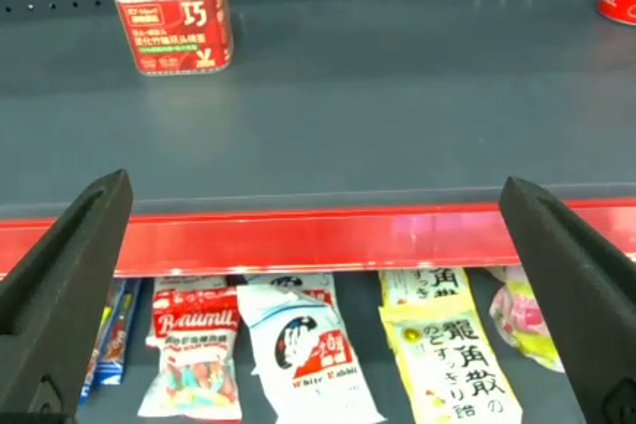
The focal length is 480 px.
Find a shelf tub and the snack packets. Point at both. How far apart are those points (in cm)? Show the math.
Shelf tub: at (167, 11), depth ≈ 37.1 cm
Snack packets: at (307, 364), depth ≈ 60.0 cm
Difference across the image ≈ 36.6 cm
Depth difference = 60.0 - 37.1 = 22.9 cm
Total distance = sqrt(difference across the image^2 + depth difference^2) = sqrt(36.6^2 + 22.9^2) = 43.2 cm
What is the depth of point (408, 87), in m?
0.377
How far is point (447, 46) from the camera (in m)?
0.420
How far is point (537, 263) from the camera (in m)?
0.114
